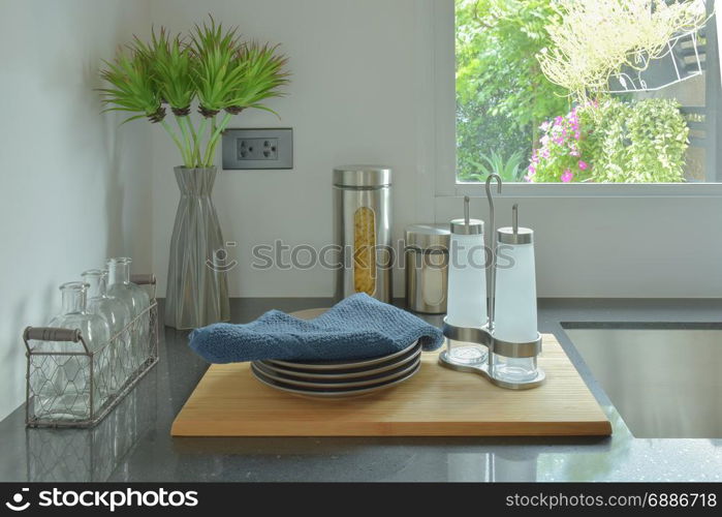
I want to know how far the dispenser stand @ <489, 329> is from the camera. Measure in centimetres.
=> 160.2 cm
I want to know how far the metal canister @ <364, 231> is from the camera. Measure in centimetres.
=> 194.3 cm
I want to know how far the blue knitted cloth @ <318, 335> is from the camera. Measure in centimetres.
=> 148.3 cm
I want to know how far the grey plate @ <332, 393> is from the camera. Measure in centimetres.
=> 148.9 cm
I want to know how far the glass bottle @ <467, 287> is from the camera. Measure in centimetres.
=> 160.0 cm
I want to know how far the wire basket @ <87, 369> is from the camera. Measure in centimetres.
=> 147.7 cm
